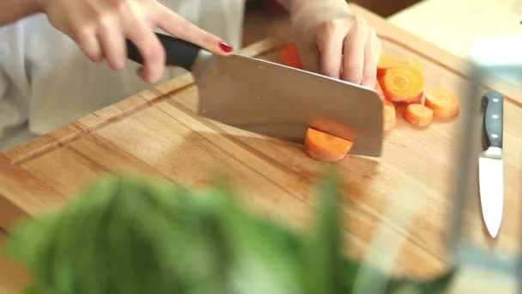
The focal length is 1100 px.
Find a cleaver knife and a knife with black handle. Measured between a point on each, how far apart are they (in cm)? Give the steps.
Cleaver knife: pixel (276, 97), depth ≈ 119.3 cm
Knife with black handle: pixel (492, 162), depth ≈ 117.5 cm
Offset across the image ≈ 24.0 cm
Depth offset = 119.3 - 117.5 = 1.8 cm
Straight-line distance = √(offset across the image² + depth offset²) = √(24.0² + 1.8²) = 24.1 cm
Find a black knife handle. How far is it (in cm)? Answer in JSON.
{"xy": [172, 52], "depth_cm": 119.0}
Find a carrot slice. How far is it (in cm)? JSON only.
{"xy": [325, 146], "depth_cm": 118.1}
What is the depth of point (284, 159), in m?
1.195
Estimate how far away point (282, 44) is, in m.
1.373
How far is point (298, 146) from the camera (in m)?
1.213
